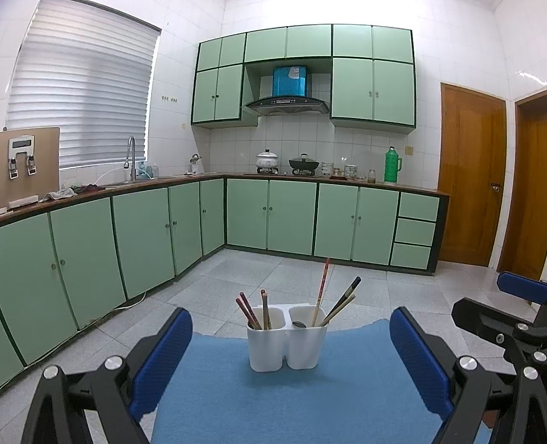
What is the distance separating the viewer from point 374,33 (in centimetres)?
181.4

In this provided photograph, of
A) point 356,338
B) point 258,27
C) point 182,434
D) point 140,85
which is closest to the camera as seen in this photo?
point 182,434

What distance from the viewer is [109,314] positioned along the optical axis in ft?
4.397

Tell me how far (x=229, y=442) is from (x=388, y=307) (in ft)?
5.102

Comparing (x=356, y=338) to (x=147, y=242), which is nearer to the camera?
(x=356, y=338)

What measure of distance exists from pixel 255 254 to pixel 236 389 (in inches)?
85.56

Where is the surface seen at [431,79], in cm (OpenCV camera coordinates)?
(167.0, -161.4, 208.7)

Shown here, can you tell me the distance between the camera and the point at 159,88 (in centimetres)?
209.5

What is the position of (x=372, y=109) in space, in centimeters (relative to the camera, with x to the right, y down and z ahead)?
(86.1, -102.3, 201.5)

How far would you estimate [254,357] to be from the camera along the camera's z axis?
43.2cm

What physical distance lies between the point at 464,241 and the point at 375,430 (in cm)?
284.2

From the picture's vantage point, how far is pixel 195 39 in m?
2.361

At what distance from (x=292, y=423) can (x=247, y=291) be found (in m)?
1.499

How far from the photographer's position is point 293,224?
240.3 cm

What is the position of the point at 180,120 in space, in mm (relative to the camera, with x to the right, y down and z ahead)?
(-1018, -1110, 2492)

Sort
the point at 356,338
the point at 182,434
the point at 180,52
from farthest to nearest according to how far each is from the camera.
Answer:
the point at 180,52 > the point at 356,338 > the point at 182,434

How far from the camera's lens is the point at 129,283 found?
1.448 meters

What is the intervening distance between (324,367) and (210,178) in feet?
6.856

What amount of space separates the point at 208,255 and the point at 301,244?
92.8cm

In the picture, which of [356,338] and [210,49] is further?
[210,49]

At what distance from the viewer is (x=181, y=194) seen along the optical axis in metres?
1.892

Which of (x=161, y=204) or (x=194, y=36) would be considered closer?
(x=161, y=204)

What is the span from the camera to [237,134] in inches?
117.26
